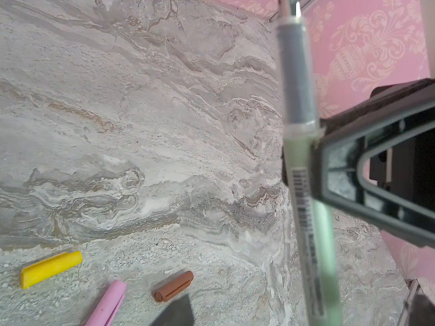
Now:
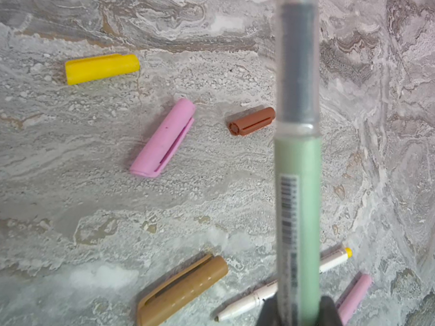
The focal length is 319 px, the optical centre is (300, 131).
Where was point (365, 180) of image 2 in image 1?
[272, 319]
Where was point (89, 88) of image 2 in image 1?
[38, 286]
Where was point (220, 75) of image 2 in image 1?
[147, 250]
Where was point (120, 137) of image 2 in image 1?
[61, 325]
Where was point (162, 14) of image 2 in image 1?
[102, 209]
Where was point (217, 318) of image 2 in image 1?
out of view
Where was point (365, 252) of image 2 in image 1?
out of view
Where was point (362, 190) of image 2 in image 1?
out of view
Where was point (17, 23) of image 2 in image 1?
out of view
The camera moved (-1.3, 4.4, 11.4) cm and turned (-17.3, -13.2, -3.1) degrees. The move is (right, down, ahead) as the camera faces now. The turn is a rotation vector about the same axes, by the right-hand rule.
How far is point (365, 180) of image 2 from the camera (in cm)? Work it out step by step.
In image 1: (272, 319)
Lens distortion: small, but non-square pixels can throw off triangulation
Estimated depth: about 33.8 cm
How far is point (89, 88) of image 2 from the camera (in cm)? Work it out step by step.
In image 1: (38, 286)
Lens distortion: small, but non-square pixels can throw off triangulation
Estimated depth: about 19.8 cm
